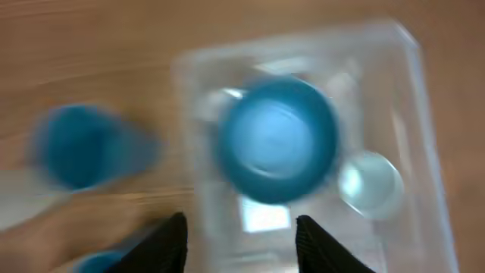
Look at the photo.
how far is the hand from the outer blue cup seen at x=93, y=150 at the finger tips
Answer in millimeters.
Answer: 329 mm
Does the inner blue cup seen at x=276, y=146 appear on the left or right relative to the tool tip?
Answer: right
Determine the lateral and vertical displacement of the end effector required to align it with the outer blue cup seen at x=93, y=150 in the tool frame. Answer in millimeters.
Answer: 212 mm to the left, 97 mm down
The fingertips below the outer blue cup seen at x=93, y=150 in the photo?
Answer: yes
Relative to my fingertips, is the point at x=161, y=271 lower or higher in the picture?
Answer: lower
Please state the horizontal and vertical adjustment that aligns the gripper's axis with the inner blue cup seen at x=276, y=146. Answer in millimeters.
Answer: 51 mm to the right, 107 mm down
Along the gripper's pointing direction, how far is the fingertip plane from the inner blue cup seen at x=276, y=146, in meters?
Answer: 0.262 m
